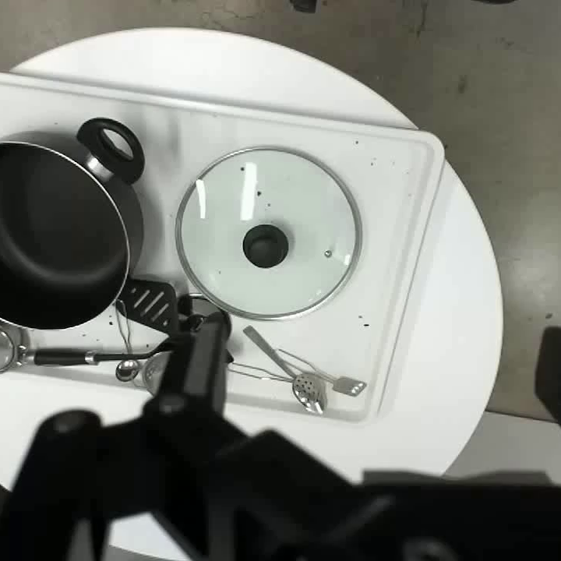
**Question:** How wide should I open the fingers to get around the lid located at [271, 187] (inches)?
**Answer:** 9.8in

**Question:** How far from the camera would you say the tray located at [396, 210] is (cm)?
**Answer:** 73.4cm

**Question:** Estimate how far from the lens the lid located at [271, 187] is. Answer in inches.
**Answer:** 29.2in

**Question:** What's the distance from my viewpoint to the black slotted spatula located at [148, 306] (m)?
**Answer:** 0.814m

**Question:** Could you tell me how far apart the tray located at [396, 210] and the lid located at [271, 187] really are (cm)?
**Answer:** 16.3cm

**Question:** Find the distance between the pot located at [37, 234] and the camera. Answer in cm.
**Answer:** 80.9cm

